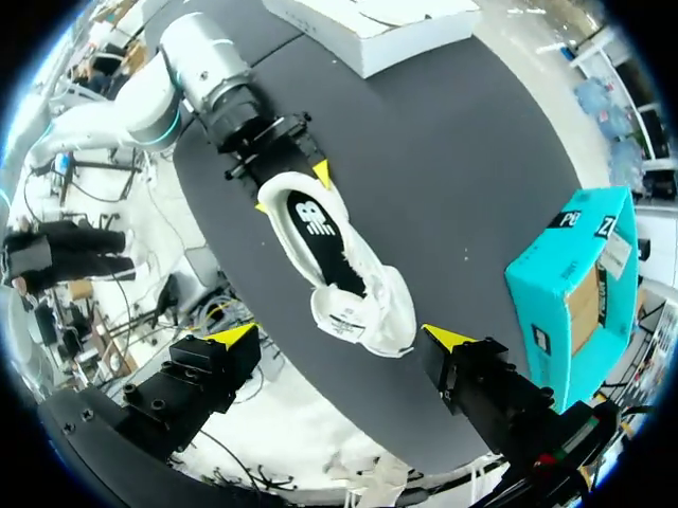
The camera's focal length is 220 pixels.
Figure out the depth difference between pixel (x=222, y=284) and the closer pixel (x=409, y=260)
706 mm
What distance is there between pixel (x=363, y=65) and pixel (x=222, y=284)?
1102 mm
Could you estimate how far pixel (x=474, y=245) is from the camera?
307 mm
